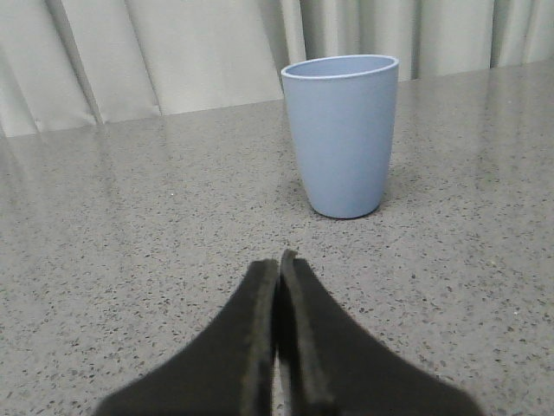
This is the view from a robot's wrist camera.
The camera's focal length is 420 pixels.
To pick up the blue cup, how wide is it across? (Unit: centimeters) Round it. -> About 7 cm.
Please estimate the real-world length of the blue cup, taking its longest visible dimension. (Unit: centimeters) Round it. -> About 12 cm.
